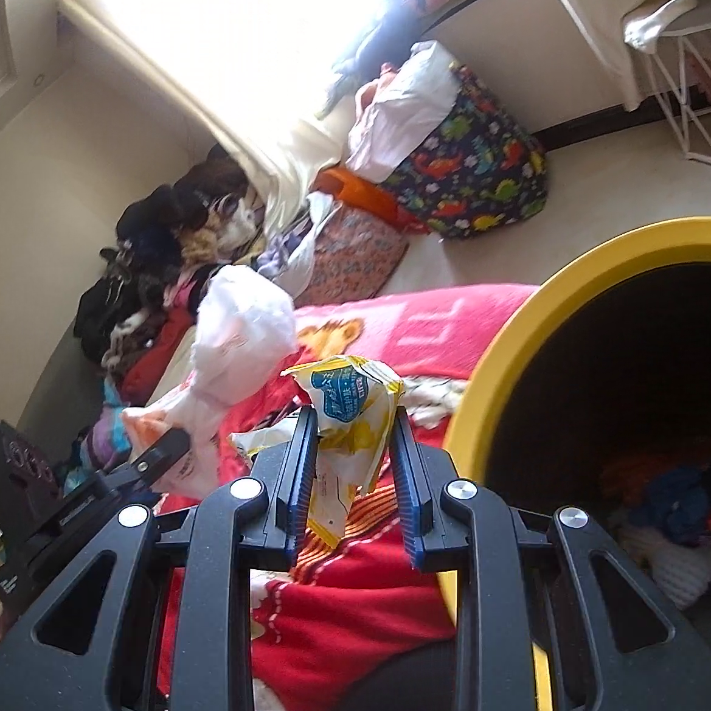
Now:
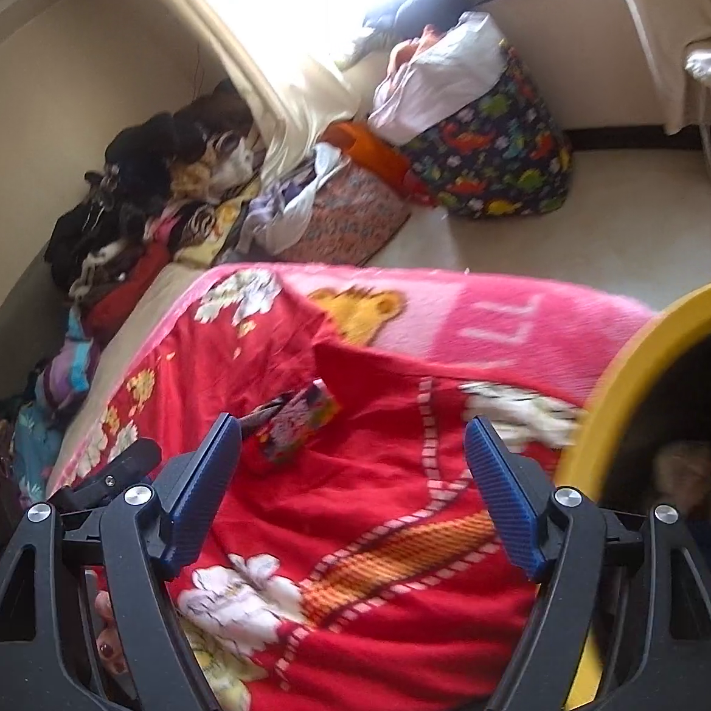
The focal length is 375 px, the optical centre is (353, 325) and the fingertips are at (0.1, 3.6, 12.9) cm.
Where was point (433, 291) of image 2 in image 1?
[384, 313]
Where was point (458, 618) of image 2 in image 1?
[397, 566]
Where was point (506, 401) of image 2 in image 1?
[425, 388]
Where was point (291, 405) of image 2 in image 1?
[278, 419]
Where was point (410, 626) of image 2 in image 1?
[361, 574]
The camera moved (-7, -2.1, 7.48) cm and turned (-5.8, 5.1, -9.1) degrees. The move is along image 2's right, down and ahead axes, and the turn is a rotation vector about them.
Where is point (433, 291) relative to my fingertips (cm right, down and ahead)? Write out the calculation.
Match in image 1: (384, 313)
Lens distortion: small
Corrected for the turn = (384, 313) rotated by (5.8, -5.1, 9.1) degrees = (355, 277)
Disparity in x = 355 − 433 = -78 px
Pixels from centre = 355 − 353 = 2 px
Depth = (focal length × move right − pixels from centre × move ahead) / disparity = (375 × (-7) − 2 × 7.48) / (-78) = (-2625 − 14.96) / (-78) = -2639.96 / (-78) = 33.8 cm
Right of the camera ≈ 7.4 cm
Down from the camera ≈ -3.1 cm
From the fingertips = (right, down, depth) − fingertips = (7.4, -3.1, 33.8) − (0.1, 3.6, 12.9) = (7.3, -6.7, 20.9) cm
Is that point where the fingertips would close? no
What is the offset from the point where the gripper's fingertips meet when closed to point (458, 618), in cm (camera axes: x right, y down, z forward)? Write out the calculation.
Match in image 1: (397, 566)
Lens distortion: too large to triangulate
Depth ≈ 14.9 cm
Right of the camera ≈ 5.7 cm
Down from the camera ≈ 15.7 cm
From the fingertips = (right, down, depth) − fingertips = (5.7, 15.7, 14.9) − (0.1, 3.6, 12.9) = (5.6, 12.1, 2.0) cm
Is that point where the fingertips would close? no
